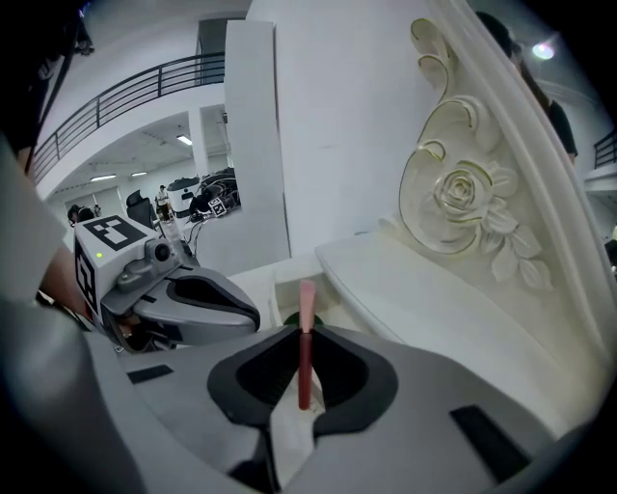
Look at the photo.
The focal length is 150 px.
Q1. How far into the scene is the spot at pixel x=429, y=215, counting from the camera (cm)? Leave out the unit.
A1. 14.8

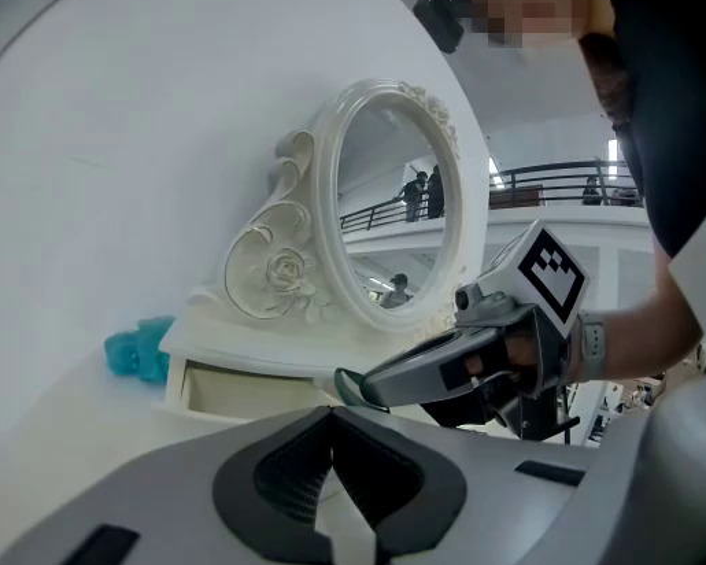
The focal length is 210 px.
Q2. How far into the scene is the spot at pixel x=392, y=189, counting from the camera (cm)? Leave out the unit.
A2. 50.1

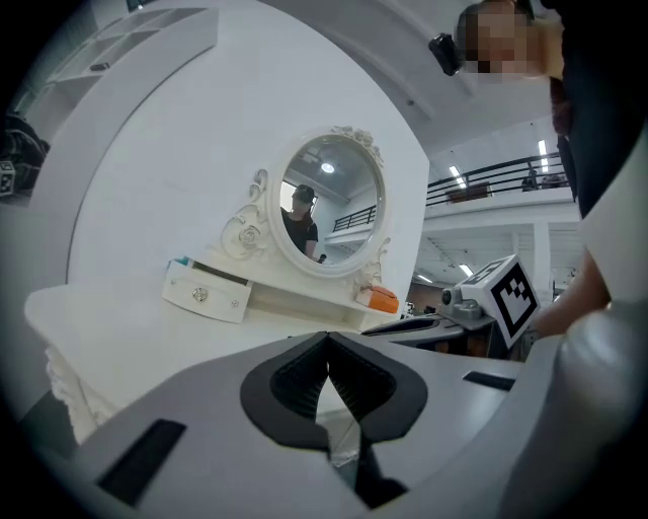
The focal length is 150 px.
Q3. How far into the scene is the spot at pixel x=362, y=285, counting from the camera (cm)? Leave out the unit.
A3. 63.2

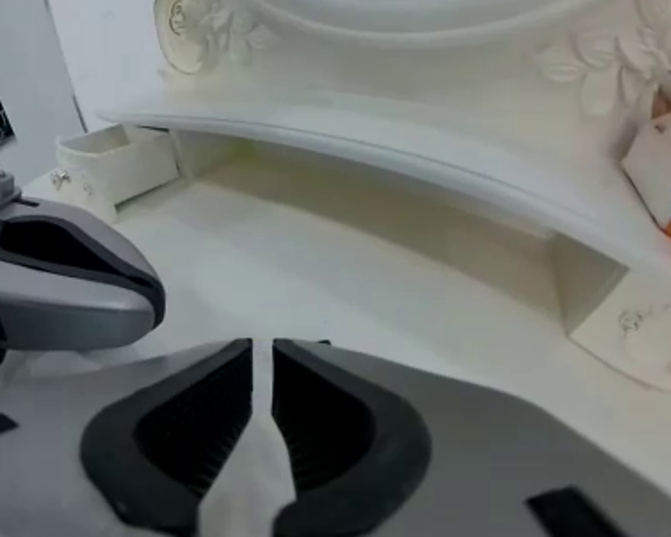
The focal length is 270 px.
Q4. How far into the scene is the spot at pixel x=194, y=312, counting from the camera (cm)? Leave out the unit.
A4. 16.9

